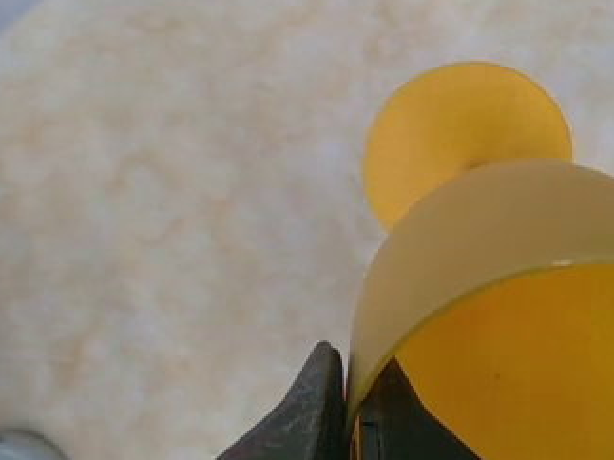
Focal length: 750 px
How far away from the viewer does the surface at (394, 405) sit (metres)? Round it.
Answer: About 0.11 m.
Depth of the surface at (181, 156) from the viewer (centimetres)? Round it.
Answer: About 51 cm.
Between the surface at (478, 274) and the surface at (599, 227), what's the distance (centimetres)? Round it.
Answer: About 2 cm.
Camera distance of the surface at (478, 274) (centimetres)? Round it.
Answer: About 11 cm.
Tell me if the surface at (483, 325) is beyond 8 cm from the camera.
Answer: Yes.
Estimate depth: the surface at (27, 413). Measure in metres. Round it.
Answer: About 0.56 m.
